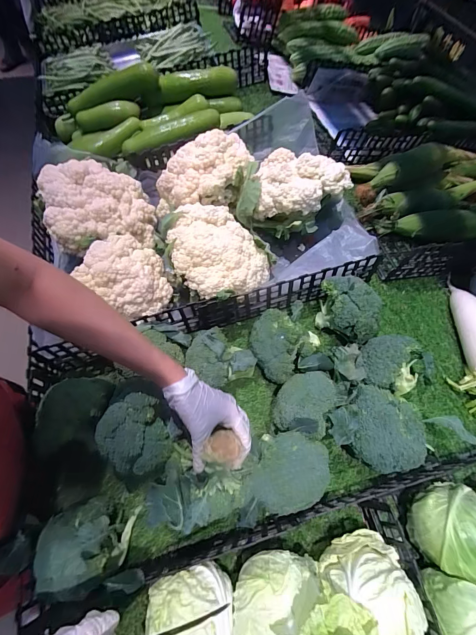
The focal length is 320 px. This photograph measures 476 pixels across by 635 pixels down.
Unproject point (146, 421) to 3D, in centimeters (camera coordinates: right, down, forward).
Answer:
(-13.0, 14.8, 45.5)

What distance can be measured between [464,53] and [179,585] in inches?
103.95

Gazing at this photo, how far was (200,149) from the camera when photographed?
0.671 meters

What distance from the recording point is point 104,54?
44.58 inches

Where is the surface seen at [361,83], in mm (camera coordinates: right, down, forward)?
(409, -777, 1063)

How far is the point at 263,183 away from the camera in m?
0.658

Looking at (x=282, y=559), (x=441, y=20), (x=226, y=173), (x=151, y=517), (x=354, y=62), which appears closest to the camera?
(x=151, y=517)

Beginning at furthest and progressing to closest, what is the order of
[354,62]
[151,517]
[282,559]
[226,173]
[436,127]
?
[354,62] → [436,127] → [226,173] → [282,559] → [151,517]

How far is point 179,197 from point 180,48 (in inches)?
31.76

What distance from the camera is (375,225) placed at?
2.448 feet

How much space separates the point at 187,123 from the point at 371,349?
0.728 m

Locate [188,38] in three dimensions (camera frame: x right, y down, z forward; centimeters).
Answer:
(-17.6, -99.7, 114.3)

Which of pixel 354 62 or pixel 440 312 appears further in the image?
pixel 354 62

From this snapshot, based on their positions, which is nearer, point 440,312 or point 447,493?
point 447,493

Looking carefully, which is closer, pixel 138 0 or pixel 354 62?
pixel 354 62

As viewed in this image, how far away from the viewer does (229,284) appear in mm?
595

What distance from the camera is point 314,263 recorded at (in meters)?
0.677

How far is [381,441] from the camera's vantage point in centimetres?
45.4

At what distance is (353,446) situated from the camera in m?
0.480

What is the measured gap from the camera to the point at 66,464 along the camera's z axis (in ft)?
1.856

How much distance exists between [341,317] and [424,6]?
2569 millimetres

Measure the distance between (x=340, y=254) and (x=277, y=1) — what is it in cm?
142.7

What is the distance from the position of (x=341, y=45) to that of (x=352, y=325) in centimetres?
108.2
